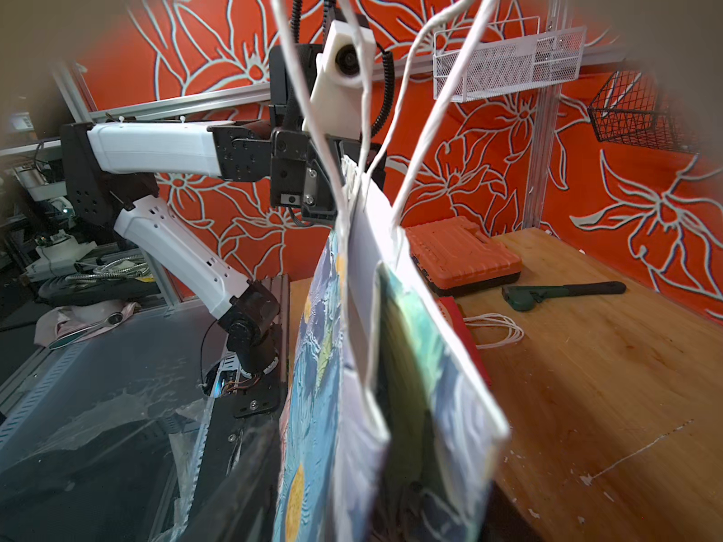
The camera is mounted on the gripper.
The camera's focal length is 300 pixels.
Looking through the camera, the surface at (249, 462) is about 0.075 meters away.
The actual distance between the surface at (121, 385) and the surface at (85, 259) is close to 0.768 meters.
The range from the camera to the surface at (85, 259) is 1.065 meters.
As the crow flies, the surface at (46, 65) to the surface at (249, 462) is 0.821 meters.
